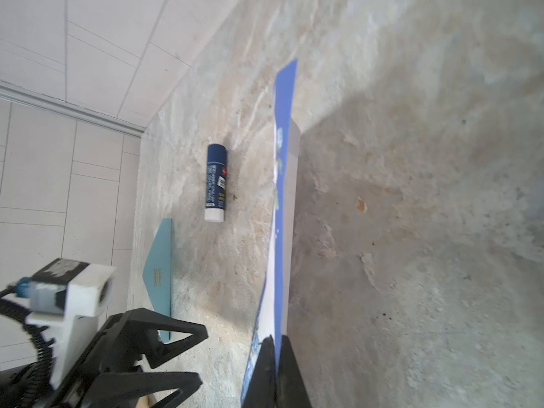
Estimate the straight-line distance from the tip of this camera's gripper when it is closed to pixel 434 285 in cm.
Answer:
10.1

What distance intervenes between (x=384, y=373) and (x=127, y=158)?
0.912 m

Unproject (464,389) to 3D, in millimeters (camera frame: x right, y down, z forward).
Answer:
(100, 90, 111)

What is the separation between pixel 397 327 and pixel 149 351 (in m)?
0.248

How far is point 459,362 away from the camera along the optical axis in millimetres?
114

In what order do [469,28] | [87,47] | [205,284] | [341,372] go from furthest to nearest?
[87,47], [205,284], [341,372], [469,28]

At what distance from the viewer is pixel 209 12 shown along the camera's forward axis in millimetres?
418

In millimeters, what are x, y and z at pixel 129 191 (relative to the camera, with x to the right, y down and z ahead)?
(-489, -36, 801)

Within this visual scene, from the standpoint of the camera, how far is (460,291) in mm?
118

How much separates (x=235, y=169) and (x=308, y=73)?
0.139 metres

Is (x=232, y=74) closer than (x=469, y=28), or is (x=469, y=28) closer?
(x=469, y=28)

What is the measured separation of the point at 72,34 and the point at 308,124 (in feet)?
1.793

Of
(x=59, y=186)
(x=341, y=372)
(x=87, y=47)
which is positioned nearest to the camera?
(x=341, y=372)

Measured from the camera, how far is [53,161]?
0.688m

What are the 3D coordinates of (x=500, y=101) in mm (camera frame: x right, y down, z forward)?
(117, -49, 119)

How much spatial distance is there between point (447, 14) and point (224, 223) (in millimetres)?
275

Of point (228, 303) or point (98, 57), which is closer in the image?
point (228, 303)

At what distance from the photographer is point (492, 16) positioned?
0.128 metres

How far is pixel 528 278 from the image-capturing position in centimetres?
10.1

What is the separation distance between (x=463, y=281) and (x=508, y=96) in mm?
90

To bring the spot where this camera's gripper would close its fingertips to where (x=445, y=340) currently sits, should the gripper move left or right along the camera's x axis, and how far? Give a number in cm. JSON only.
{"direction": "right", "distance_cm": 9.5}

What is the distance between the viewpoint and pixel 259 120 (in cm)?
28.0

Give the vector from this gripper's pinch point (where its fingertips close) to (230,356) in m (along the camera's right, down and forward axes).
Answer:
(-0.050, 0.115, 0.175)

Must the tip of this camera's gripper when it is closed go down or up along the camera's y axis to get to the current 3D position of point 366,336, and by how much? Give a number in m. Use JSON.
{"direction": "down", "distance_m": 0.029}

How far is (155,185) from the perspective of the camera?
59.6 centimetres

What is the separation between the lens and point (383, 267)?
5.88 inches

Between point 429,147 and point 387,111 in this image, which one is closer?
point 429,147
